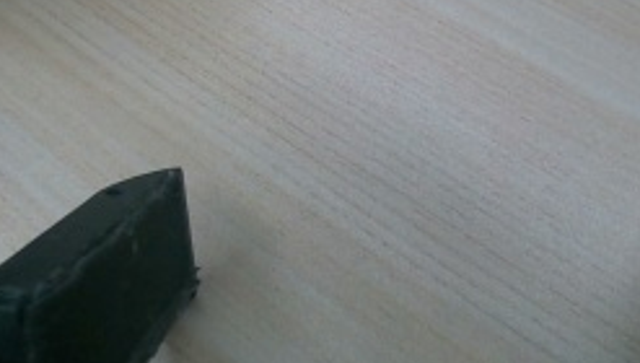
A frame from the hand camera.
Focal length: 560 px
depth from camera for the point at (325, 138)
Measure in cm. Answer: 11.1cm
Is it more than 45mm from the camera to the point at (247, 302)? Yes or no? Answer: yes
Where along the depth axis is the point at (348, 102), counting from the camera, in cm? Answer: 11.4cm
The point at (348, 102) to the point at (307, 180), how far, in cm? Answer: 1.9cm
